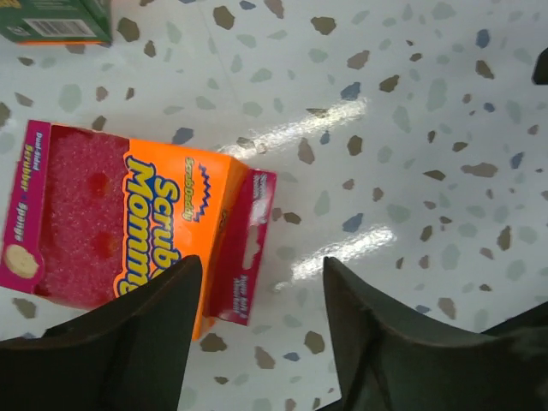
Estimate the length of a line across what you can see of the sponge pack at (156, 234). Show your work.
Real span ~ 15.4 cm
Edges: (10, 204), (260, 256)
Apparent span = sqrt((260 - 10)**2 + (256 - 204)**2) = 255 px
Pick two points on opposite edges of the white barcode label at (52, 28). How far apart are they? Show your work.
Real span ~ 3.5 cm
Edges: (32, 28), (88, 28)
Apparent span = 88 - 32 = 56 px
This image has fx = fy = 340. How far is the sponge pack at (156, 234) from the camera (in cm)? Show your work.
Distance = focal length * real span / apparent span = 340 * 15.4 / 255 = 20.5 cm
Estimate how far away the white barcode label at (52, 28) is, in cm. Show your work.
Distance = focal length * real span / apparent span = 340 * 3.5 / 56 = 21.2 cm
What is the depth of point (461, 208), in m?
0.27
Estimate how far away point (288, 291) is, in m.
0.26
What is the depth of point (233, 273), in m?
0.20
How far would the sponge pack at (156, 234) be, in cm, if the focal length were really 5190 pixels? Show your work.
Distance = focal length * real span / apparent span = 5190 * 15.4 / 255 = 313.4 cm
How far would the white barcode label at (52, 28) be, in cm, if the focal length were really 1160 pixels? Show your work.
Distance = focal length * real span / apparent span = 1160 * 3.5 / 56 = 72.5 cm
